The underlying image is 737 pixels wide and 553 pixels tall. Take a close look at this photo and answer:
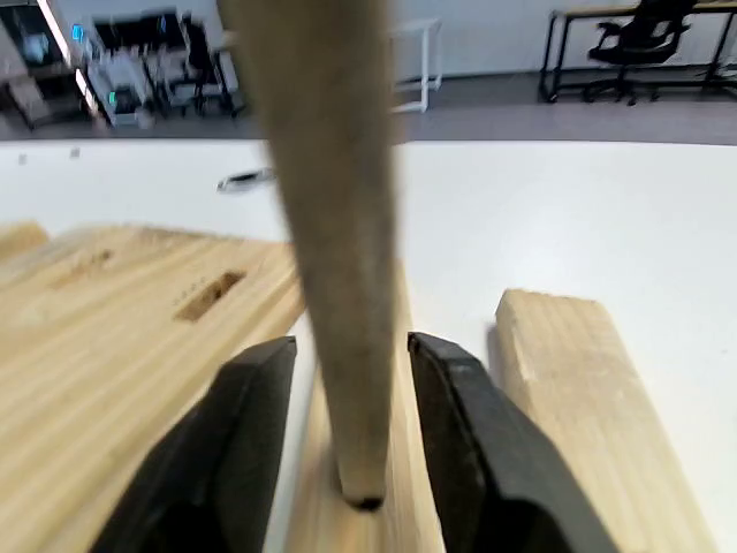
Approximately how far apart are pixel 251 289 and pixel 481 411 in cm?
14.5

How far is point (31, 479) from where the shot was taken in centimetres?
11.3

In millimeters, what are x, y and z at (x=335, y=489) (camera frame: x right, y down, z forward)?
(-9, 60, 112)

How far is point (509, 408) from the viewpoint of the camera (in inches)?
2.48

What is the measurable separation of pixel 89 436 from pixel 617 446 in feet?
0.591

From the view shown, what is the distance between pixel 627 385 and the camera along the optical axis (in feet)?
0.413

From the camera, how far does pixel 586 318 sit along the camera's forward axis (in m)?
0.149

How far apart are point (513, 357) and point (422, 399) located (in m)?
0.076

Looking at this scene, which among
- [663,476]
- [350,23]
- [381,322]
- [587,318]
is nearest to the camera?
[350,23]

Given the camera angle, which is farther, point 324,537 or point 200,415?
point 324,537

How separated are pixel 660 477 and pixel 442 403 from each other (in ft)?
0.284

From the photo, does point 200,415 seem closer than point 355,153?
No

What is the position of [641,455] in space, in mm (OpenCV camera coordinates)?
(86, 47, 108)

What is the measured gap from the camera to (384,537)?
0.102m

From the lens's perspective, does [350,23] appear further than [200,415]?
No

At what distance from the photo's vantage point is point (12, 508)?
4.17 inches

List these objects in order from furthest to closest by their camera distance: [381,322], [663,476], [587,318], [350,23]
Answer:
[587,318] → [663,476] → [381,322] → [350,23]

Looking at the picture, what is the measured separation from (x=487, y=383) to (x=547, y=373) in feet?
0.257

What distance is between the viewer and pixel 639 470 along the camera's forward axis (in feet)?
0.344

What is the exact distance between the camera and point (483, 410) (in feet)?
0.201

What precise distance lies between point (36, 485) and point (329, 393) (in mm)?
113

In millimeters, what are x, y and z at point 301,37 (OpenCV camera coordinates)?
(-6, -26, 35)

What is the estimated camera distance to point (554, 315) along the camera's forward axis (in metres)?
0.152
